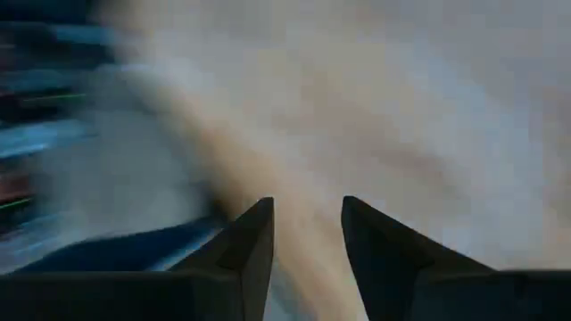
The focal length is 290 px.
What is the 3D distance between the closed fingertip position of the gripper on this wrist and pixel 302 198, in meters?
0.244

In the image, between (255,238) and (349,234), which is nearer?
(255,238)

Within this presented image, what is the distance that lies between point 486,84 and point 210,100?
34.8 centimetres

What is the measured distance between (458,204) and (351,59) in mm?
175

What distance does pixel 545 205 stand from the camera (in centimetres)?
22.0

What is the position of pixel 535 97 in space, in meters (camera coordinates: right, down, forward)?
(0.192, -0.049, 0.219)

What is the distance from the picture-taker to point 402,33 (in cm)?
27.2

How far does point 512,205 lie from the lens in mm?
232

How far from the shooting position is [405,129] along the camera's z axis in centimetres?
27.6

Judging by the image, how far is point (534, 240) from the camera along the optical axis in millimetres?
225

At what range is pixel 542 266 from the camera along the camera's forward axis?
22.4cm

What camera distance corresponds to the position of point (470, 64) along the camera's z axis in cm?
24.2

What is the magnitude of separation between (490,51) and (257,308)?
269mm

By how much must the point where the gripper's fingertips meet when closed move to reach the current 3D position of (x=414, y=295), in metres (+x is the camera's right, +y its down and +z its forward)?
(0.017, 0.009, -0.049)

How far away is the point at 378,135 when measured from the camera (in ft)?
0.959

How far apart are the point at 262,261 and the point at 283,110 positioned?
0.973ft

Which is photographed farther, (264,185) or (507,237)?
(264,185)

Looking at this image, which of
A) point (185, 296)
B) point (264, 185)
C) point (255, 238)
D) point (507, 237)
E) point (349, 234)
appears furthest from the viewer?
point (264, 185)

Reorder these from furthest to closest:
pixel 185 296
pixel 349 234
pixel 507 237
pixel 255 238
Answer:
1. pixel 507 237
2. pixel 349 234
3. pixel 255 238
4. pixel 185 296

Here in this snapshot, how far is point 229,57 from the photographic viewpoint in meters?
0.409

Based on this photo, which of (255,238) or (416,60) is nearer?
(255,238)

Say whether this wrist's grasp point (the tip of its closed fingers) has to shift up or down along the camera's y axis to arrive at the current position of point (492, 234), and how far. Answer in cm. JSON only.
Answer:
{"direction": "down", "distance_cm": 4.3}

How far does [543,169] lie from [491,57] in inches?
3.82

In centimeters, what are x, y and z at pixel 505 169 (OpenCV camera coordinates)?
(18.0, 0.6, 23.3)

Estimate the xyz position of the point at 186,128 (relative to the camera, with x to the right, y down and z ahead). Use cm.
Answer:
(-16.3, -5.5, 48.1)

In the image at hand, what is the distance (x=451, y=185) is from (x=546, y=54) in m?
0.119

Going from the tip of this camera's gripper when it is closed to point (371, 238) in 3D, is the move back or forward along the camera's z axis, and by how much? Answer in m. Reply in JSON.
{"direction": "back", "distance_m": 0.030}
